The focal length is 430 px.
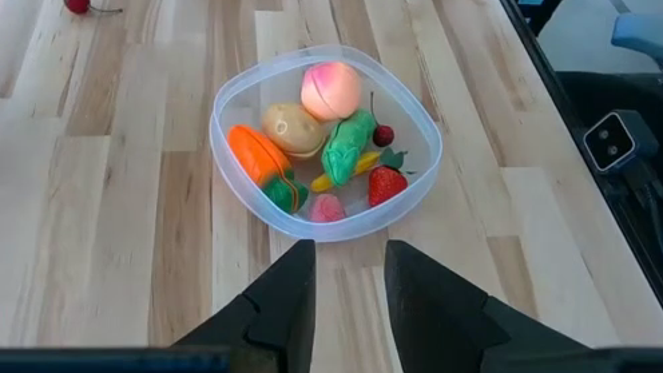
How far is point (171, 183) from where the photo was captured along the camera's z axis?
358 mm

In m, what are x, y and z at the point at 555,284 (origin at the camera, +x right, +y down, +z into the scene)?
(0.186, 0.081, 0.363)

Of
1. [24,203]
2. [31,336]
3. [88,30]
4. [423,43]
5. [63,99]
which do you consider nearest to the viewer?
[31,336]

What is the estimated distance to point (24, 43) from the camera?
1.366 feet

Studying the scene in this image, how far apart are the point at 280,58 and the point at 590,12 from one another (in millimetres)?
2312

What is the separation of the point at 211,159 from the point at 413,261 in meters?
0.31

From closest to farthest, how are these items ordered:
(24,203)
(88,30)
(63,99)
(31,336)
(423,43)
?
(31,336)
(24,203)
(63,99)
(88,30)
(423,43)

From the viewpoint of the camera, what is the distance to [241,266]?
32.9 cm

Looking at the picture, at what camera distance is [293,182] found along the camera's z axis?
0.34 m

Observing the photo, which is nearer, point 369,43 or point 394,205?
point 394,205

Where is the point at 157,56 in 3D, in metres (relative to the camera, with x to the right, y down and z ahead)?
(-0.177, -0.132, 0.433)

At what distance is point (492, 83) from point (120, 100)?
389 mm

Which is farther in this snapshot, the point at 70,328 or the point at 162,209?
the point at 162,209

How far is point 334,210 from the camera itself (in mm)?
335

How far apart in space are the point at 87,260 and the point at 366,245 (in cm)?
21.4

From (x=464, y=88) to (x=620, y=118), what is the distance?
0.15m

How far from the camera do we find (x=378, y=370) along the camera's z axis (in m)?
0.30

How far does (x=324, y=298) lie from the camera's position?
1.068 feet

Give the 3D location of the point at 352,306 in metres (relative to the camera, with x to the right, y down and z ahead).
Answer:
(0.015, 0.090, 0.326)

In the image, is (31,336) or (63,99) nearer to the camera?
(31,336)

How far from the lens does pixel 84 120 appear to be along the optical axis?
1.241 ft

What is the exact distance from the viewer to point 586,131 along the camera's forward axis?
459mm

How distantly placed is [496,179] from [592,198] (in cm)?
9.6
